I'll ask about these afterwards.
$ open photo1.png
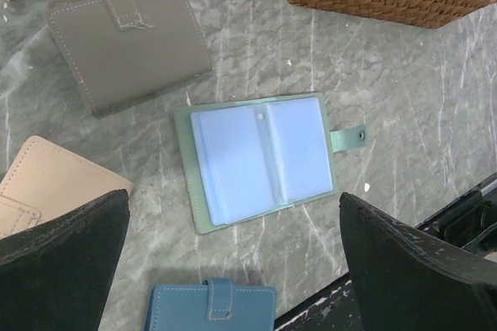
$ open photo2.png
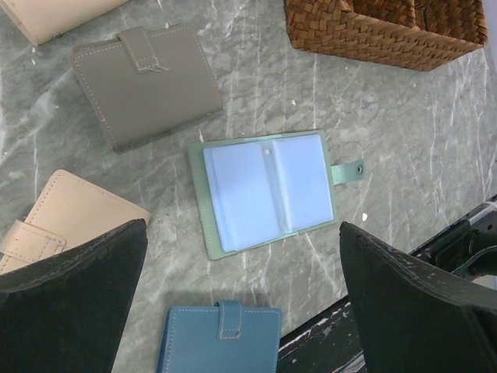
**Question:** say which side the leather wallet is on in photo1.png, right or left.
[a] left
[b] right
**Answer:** [a] left

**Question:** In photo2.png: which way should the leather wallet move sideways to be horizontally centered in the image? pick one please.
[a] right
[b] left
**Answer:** [a] right

